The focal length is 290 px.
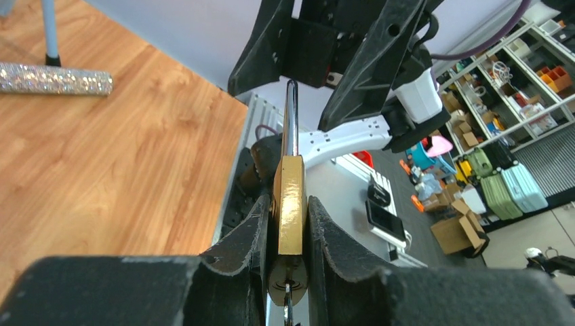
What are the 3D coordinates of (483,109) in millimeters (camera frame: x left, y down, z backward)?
(-2694, -800, -4095)

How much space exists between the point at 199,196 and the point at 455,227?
3093mm

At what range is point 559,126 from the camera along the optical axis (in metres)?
3.53

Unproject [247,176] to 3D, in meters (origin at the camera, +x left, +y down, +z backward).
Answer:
(0.086, 0.020, -0.562)

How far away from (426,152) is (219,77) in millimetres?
3441

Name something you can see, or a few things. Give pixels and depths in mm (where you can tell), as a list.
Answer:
- key (287,309)
- padlock (291,184): 117 mm

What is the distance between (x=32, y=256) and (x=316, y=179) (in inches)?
22.56

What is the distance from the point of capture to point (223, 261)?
0.07m

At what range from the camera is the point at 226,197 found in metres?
0.56

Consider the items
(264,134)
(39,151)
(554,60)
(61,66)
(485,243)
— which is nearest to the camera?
(39,151)

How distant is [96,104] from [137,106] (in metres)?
0.07

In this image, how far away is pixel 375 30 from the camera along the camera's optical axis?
7.44 inches

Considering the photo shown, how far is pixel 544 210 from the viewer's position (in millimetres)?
3346

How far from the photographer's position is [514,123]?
380.0cm

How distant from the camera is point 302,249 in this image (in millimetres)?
101

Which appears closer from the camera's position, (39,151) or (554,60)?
(39,151)

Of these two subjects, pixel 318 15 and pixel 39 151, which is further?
pixel 39 151

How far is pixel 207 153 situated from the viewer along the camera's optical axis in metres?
0.58
